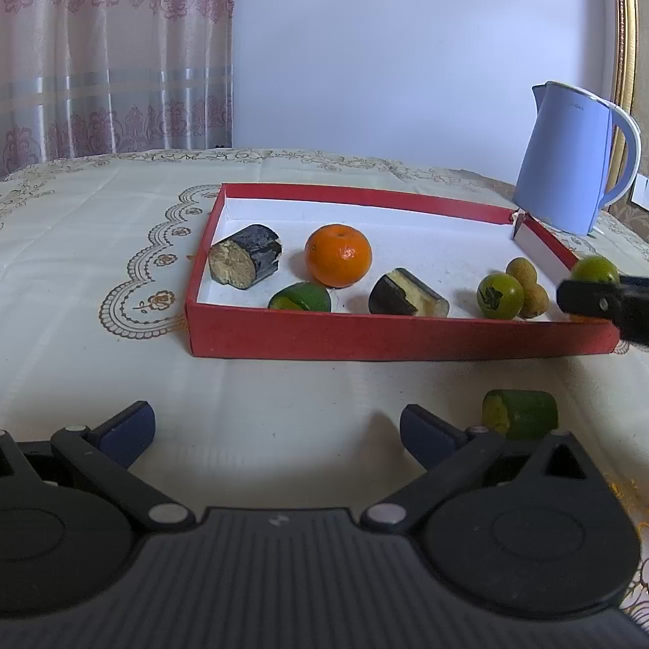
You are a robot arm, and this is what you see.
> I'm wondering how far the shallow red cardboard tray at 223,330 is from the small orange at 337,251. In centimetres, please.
~9.3 cm.
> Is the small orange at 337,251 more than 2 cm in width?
Yes.
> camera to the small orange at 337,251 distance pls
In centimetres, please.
~22.5 cm.
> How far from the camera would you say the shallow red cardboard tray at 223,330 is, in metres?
~0.173 m.
